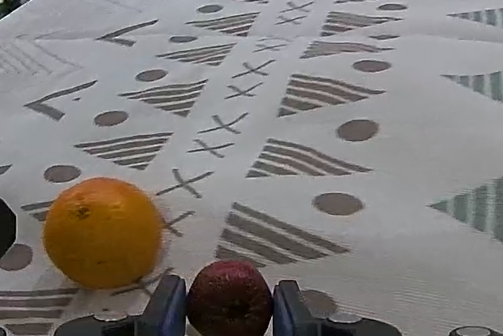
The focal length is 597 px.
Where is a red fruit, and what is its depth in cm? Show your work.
Location: (228, 302)
Edge pixels: (200, 334), (260, 274)
Span in pixels = √((260 − 200)² + (334 − 274)²) = 85 px
Physical span ≈ 1.9 cm
Depth = focal length × physical span / span in pixels = 597 × 1.9 / 85 = 13.3 cm
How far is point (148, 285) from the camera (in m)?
0.21
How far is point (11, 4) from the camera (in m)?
2.08
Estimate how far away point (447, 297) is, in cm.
18.0
